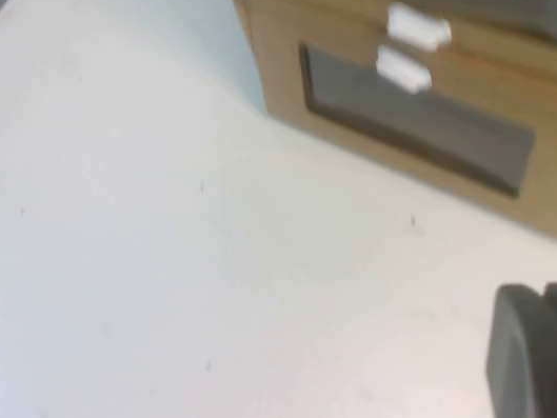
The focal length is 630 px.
For point (432, 80) versus point (104, 376), the deeper object is point (104, 376).
For point (461, 299) versus point (524, 6), the deeper object is point (461, 299).
For point (367, 78) versus point (140, 292), the deeper object is point (140, 292).
From the lens, point (42, 97) is about 0.681 m away.
